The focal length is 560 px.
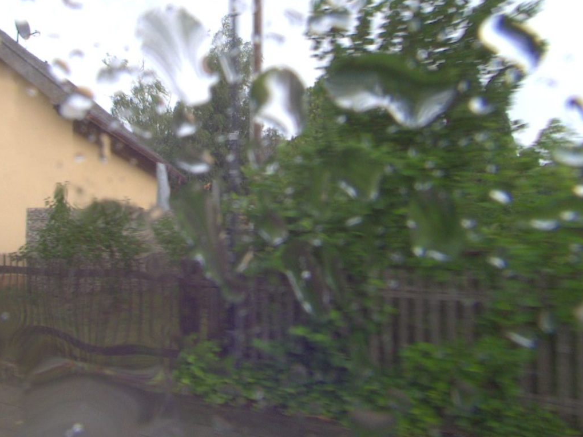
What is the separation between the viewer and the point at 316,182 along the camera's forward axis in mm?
4830

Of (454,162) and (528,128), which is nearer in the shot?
(454,162)

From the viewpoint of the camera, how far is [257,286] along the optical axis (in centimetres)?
463

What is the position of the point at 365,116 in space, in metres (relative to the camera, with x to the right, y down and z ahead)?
(0.62, -0.85, 5.04)

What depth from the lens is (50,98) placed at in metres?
12.0

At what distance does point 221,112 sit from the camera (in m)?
40.0

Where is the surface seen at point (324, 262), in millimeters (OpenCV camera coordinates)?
(246, 337, 4498)

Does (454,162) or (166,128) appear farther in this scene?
(166,128)

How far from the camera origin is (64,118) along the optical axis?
12006 mm

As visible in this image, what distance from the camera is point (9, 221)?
11.9 m

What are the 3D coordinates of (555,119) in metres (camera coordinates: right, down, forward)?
(3.00, -1.09, 7.01)

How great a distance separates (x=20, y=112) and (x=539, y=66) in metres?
10.9

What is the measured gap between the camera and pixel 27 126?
39.4 ft

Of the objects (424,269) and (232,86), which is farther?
(232,86)

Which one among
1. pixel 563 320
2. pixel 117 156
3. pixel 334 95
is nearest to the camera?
pixel 563 320

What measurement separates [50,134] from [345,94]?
9.27 m

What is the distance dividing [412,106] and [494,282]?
53.9 inches

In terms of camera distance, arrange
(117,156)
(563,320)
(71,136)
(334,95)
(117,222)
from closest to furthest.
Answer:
(563,320) < (334,95) < (117,222) < (71,136) < (117,156)

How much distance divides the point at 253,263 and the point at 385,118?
152cm

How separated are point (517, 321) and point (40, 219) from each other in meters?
9.10

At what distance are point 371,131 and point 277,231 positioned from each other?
1.13 metres

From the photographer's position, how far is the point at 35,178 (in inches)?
472

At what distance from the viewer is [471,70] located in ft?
14.5
